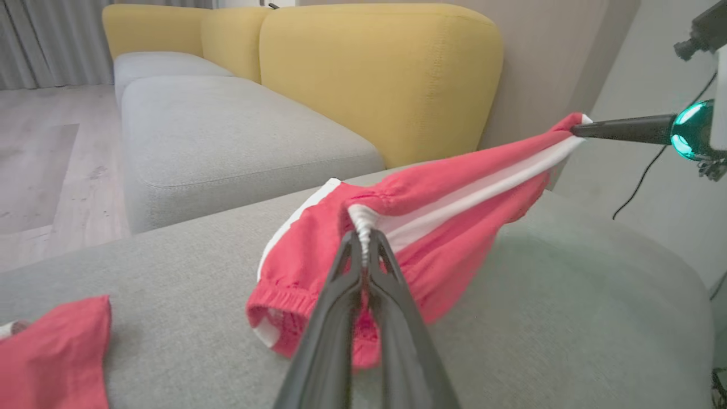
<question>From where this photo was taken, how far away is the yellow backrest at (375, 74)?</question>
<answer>Roughly 0.759 metres</answer>
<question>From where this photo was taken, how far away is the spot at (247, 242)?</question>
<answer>Roughly 0.295 metres</answer>
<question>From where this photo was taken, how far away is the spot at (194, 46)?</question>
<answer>Roughly 2.107 metres</answer>
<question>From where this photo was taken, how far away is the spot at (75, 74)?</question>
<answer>Roughly 2.310 metres</answer>
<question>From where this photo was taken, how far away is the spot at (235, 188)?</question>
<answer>Roughly 0.530 metres</answer>
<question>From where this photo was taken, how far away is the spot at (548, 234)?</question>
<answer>Roughly 0.383 metres</answer>
